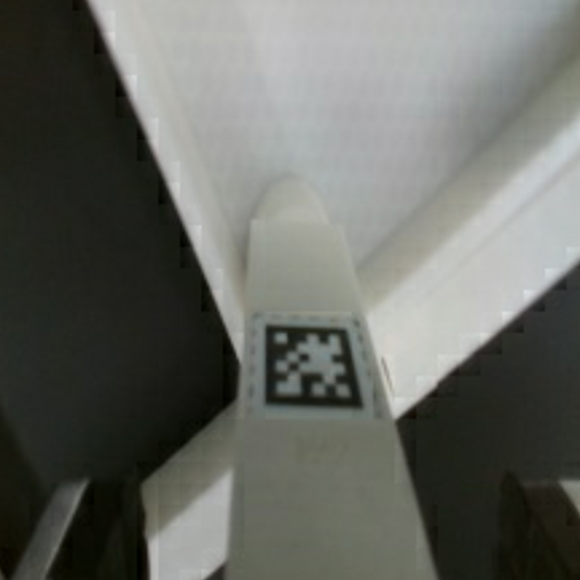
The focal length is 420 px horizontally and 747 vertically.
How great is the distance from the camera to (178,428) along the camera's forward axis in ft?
0.64

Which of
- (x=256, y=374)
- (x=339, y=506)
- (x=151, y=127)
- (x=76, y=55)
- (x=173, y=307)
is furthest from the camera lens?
(x=173, y=307)

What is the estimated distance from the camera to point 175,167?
14.0 centimetres

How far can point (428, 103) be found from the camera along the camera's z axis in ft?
0.54

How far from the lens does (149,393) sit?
189 millimetres

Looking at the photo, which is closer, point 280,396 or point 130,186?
point 280,396

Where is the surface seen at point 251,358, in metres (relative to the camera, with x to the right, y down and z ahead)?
(-0.009, 0.009, 0.094)

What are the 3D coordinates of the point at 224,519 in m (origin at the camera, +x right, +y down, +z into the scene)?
(-0.026, 0.051, 0.168)

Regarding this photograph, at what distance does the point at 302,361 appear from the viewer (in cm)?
9.4

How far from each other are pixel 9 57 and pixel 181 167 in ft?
0.24

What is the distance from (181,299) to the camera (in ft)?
0.59

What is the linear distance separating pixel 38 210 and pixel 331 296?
0.13 metres

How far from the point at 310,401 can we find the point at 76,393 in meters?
0.14

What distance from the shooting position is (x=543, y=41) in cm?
16.1

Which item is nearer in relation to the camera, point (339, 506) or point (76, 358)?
point (339, 506)

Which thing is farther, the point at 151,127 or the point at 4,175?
the point at 4,175

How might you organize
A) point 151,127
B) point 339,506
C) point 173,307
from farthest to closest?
1. point 173,307
2. point 151,127
3. point 339,506

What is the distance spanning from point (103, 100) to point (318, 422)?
0.403 ft

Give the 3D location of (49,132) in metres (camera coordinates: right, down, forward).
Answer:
(-0.092, -0.034, 0.163)

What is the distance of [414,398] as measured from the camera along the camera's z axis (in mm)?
162

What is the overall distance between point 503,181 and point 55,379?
18.6 cm

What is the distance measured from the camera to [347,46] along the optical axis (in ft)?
0.52

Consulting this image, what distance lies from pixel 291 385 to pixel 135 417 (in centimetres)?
12.6
